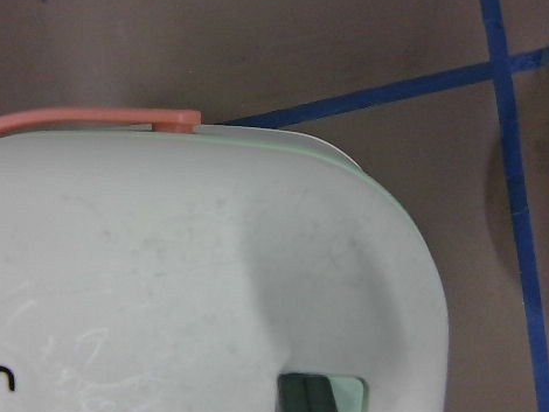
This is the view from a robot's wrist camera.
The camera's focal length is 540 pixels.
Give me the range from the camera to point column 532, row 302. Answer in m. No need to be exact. 0.33
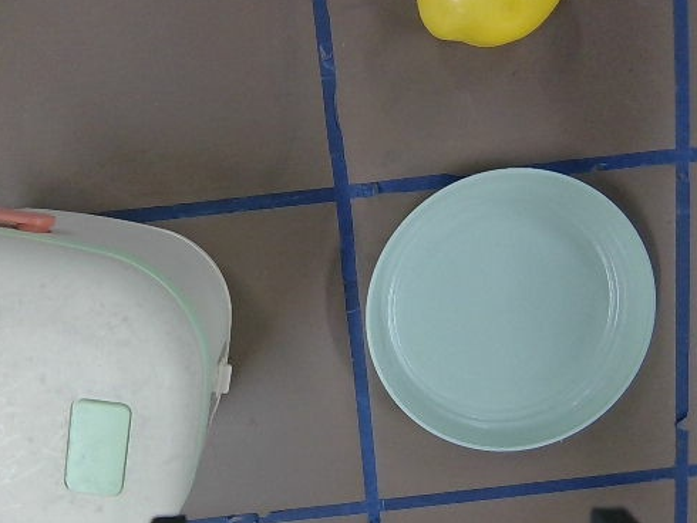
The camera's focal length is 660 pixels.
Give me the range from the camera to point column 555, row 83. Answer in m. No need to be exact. 0.45
